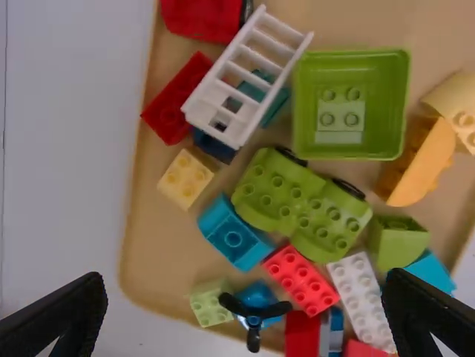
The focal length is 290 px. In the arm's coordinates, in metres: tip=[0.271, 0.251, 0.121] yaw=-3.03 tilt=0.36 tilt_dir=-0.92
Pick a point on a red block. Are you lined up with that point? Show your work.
Red block: at (172, 100)
Going straight down, the gripper lands at: (275, 205)
Error right in the picture: about -0.075 m
Error up in the picture: about 0.075 m
Picture right, in the arm's axes = (cos(yaw), sin(yaw)) = (cos(-3.03), sin(-3.03)) = (-0.994, -0.111)
Picture up, in the arm's axes = (-sin(yaw), cos(yaw)) = (0.111, -0.994)
Move = error right * picture right + error up * picture up = -0.075 * (-0.994, -0.111) + 0.075 * (0.111, -0.994) = (0.083, -0.066) m
Goal = tip + move = (0.271, 0.251) + (0.083, -0.066) = (0.354, 0.185) m
Distance to move = sqrt(0.083^2 + (-0.066)^2) = 0.106 m
Lined up (within 0.02 m)? 0.106 >= 0.02, so no
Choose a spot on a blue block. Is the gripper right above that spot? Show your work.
Blue block: at (430, 274)
Going straight down, the gripper lands at: (275, 205)
Error right in the picture: about 0.110 m
Error up in the picture: about -0.050 m
Picture right, in the arm's axes = (cos(yaw), sin(yaw)) = (cos(-3.03), sin(-3.03)) = (-0.994, -0.111)
Picture up, in the arm's axes = (-sin(yaw), cos(yaw)) = (0.111, -0.994)
Move = error right * picture right + error up * picture up = 0.110 * (-0.994, -0.111) + (-0.050) * (0.111, -0.994) = (-0.115, 0.037) m
Goal = tip + move = (0.271, 0.251) + (-0.115, 0.037) = (0.156, 0.288) m
Distance to move = sqrt((-0.115)^2 + 0.037^2) = 0.121 m
Lined up (within 0.02 m)? 0.121 >= 0.02, so no
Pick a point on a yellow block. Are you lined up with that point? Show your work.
Yellow block: at (187, 179)
Going straight down, the gripper lands at: (275, 205)
Error right in the picture: about -0.067 m
Error up in the picture: about 0.018 m
Picture right, in the arm's axes = (cos(yaw), sin(yaw)) = (cos(-3.03), sin(-3.03)) = (-0.994, -0.111)
Picture up, in the arm's axes = (-sin(yaw), cos(yaw)) = (0.111, -0.994)
Move = error right * picture right + error up * picture up = -0.067 * (-0.994, -0.111) + 0.018 * (0.111, -0.994) = (0.069, -0.010) m
Goal = tip + move = (0.271, 0.251) + (0.069, -0.010) = (0.340, 0.241) m
Distance to move = sqrt(0.069^2 + (-0.010)^2) = 0.070 m
Lined up (within 0.02 m)? 0.070 >= 0.02, so no
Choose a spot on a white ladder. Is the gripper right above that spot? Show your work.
White ladder: at (246, 78)
Going straight down, the gripper lands at: (275, 205)
Error right in the picture: about -0.017 m
Error up in the picture: about 0.083 m
Picture right, in the arm's axes = (cos(yaw), sin(yaw)) = (cos(-3.03), sin(-3.03)) = (-0.994, -0.111)
Picture up, in the arm's axes = (-sin(yaw), cos(yaw)) = (0.111, -0.994)
Move = error right * picture right + error up * picture up = -0.017 * (-0.994, -0.111) + 0.083 * (0.111, -0.994) = (0.026, -0.081) m
Goal = tip + move = (0.271, 0.251) + (0.026, -0.081) = (0.297, 0.170) m
Distance to move = sqrt(0.026^2 + (-0.081)^2) = 0.085 m
Lined up (within 0.02 m)? 0.085 >= 0.02, so no
